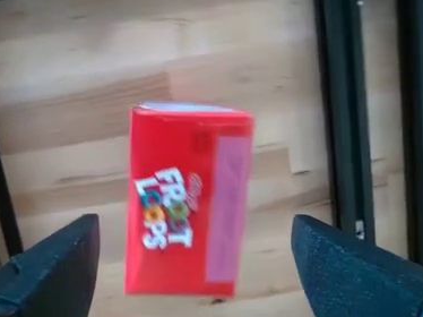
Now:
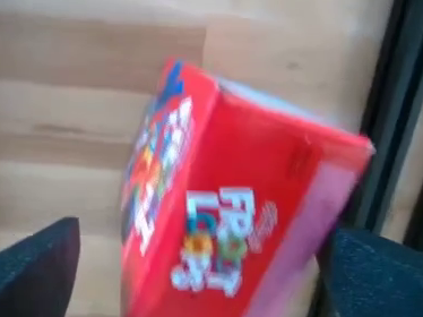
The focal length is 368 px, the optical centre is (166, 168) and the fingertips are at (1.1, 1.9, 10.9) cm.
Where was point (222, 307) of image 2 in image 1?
[186, 257]
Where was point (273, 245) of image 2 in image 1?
[205, 202]
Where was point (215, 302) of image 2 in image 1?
[179, 254]
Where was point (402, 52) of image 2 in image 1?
[331, 43]
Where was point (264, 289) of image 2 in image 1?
[213, 237]
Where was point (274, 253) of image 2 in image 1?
[209, 207]
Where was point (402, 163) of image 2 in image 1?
[367, 134]
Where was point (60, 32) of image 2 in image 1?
[61, 106]
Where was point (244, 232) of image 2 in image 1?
[182, 197]
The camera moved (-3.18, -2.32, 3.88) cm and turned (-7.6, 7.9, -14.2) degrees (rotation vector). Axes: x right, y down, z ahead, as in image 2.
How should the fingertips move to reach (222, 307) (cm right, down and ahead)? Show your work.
In image 1: (186, 257)
Lens distortion: small
With the camera's turn undone = (186, 257) rotated by (7.6, -7.9, 14.2) degrees = (120, 203)
Disparity in y = 203 - 307 = -104 px
Pixels from centre = 203 - 168 = 35 px
Depth = (focal length * move down - pixels from centre * move ahead) / disparity = (368 * (-2.32) - 35 * 3.88) / (-104) = (-853.76 - 135.8) / (-104) = -989.56 / (-104) = 9.5 cm
Right of the camera = (x - centre x) * depth / focal length = (222 - 166) * 9.5 / 368 = 1.4 cm
Down from the camera = (y - centre y) * depth / focal length = (307 - 168) * 9.5 / 368 = 3.6 cm
Offset = (right, down, depth) - fingertips = (1.4, 3.6, 9.5) - (1.1, 1.9, 10.9) = (0.3, 1.7, -1.4) cm
If I closed now, would that point be between the fingertips? maybe
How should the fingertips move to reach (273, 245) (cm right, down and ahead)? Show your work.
In image 1: (205, 202)
Lens distortion: small
With the camera's turn undone = (205, 202) rotated by (7.6, -7.9, 14.2) degrees = (151, 156)
Disparity in x = 151 - 273 = -122 px
Pixels from centre = 151 - 166 = -15 px
Depth = (focal length * move right - pixels from centre * move ahead) / disparity = (368 * (-3.18) - (-15) * 3.88) / (-122) = (-1170.24 - (-58.2)) / (-122) = -1112.04 / (-122) = 9.1 cm
Right of the camera = (x - centre x) * depth / focal length = (273 - 166) * 9.1 / 368 = 2.6 cm
Down from the camera = (y - centre y) * depth / focal length = (245 - 168) * 9.1 / 368 = 1.9 cm
Offset = (right, down, depth) - fingertips = (2.6, 1.9, 9.1) - (1.1, 1.9, 10.9) = (1.5, 0.0, -1.8) cm
If I closed now, would that point be between the fingertips? yes
